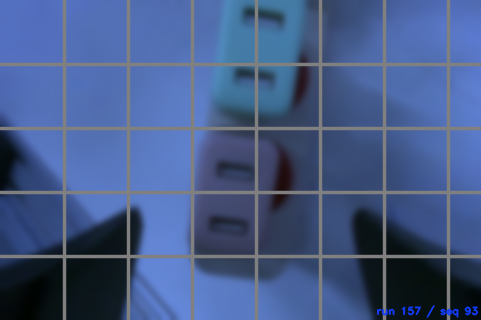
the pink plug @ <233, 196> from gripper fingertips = 2.4 cm
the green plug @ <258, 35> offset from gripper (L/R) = Right 0.4 cm
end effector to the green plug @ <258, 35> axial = 2.6 cm
